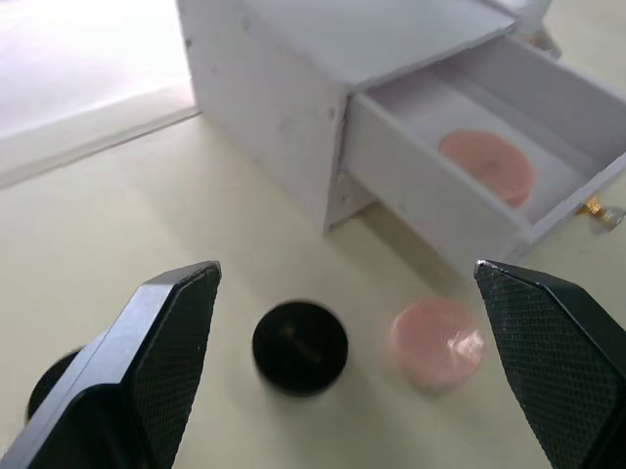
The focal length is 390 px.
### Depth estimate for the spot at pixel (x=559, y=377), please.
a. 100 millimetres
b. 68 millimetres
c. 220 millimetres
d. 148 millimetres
b. 68 millimetres

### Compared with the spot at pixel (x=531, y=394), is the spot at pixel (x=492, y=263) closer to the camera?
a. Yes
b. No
b. No

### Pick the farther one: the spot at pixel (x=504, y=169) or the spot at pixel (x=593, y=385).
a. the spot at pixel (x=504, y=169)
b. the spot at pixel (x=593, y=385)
a. the spot at pixel (x=504, y=169)

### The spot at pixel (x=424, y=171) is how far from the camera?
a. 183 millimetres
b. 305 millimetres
a. 183 millimetres

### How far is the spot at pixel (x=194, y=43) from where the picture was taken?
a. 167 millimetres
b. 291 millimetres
b. 291 millimetres

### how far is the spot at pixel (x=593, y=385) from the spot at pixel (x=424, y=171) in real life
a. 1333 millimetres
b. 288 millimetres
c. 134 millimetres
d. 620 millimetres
c. 134 millimetres

